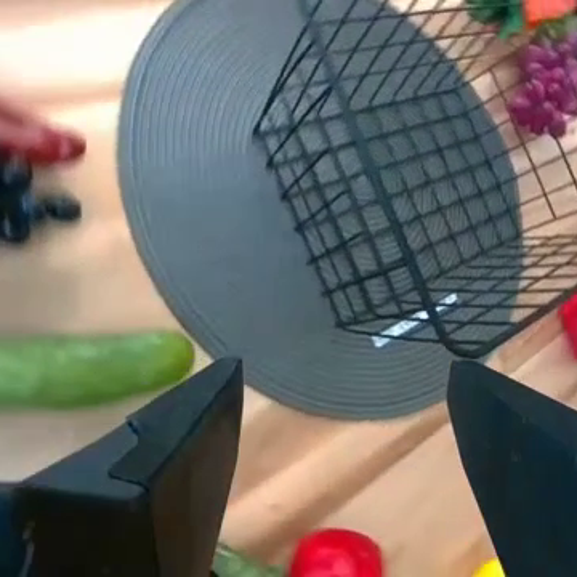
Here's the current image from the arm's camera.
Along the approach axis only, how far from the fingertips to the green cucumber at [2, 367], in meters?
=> 0.119 meters more.
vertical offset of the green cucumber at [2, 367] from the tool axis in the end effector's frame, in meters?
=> The gripper's vertical error to the green cucumber at [2, 367], expressed in its own frame, is 0.061 meters down.
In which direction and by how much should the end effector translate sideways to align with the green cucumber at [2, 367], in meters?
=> For the green cucumber at [2, 367]: 0.154 meters to the left.
